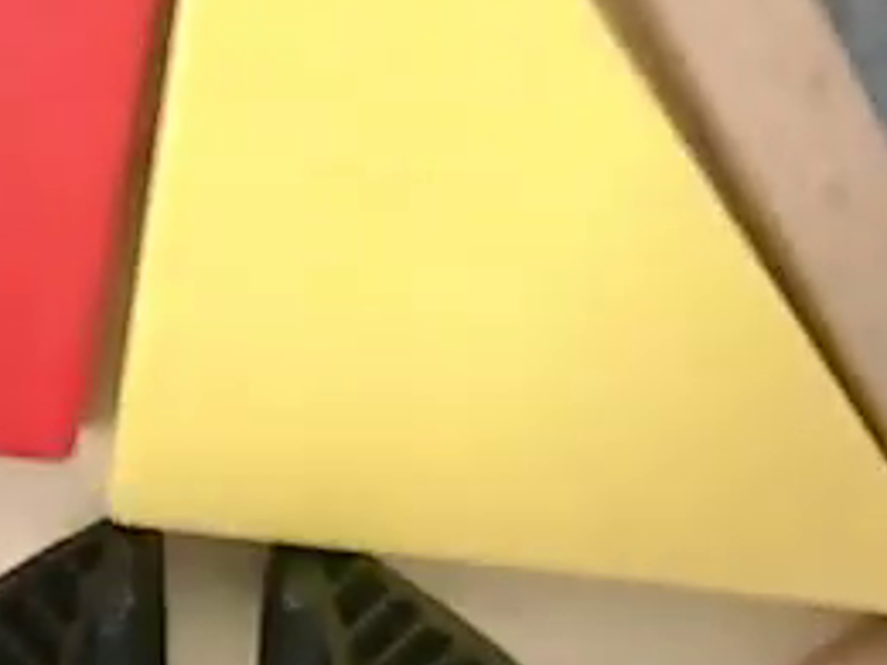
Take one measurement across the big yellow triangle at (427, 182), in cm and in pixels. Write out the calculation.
True size ≈ 4.2 cm
Opposite edges: (120, 378), (630, 54)
Size in the image = √((630 − 120)² + (378 − 54)²) = 604 px
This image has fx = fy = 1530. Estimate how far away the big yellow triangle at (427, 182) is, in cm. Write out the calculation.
Depth = focal length × true size / size in the image = 1530 × 4.2 / 604 = 10.6 cm
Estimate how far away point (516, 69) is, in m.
0.106
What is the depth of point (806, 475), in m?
0.116
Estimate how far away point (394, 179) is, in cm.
10.7
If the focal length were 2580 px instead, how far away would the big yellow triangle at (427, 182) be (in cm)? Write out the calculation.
Depth = focal length × true size / size in the image = 2580 × 4.2 / 604 = 17.9 cm
